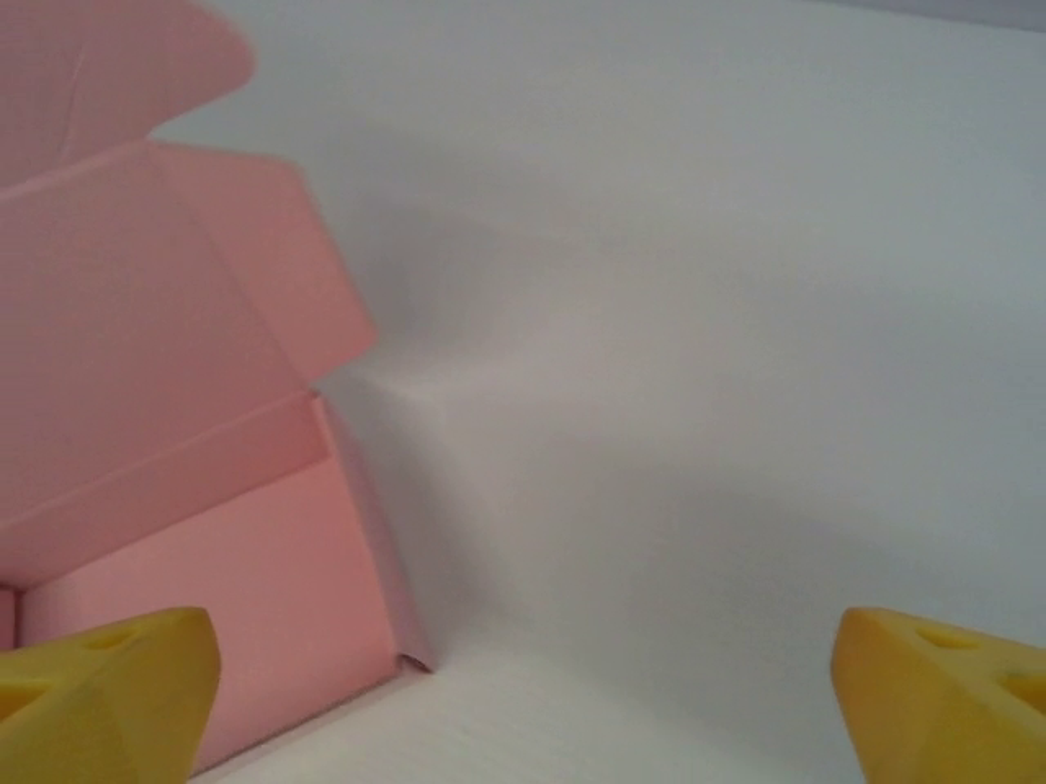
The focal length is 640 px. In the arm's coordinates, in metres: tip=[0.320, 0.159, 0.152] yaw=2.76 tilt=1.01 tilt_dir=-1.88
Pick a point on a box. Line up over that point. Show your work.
Box: at (164, 409)
Spot straight below the gripper: (584, 714)
Offset right in the image ≈ -0.135 m
Offset up in the image ≈ 0.089 m
Image right, in the arm's axes = (cos(yaw), sin(yaw)) = (cos(2.76), sin(2.76)) = (-0.928, 0.372)
Image up, in the arm's axes = (-sin(yaw), cos(yaw)) = (-0.372, -0.928)
Move = offset right × image right + offset up × image up = -0.135 × (-0.928, 0.372) + 0.089 × (-0.372, -0.928) = (0.092, -0.133) m
Target = tip + move = (0.320, 0.159) + (0.092, -0.133) = (0.412, 0.026) m
Distance to move = √(0.092² + (-0.133)²) = 0.162 m
Lined up before the move (within 0.02 m)? 0.162 ≥ 0.02, so no
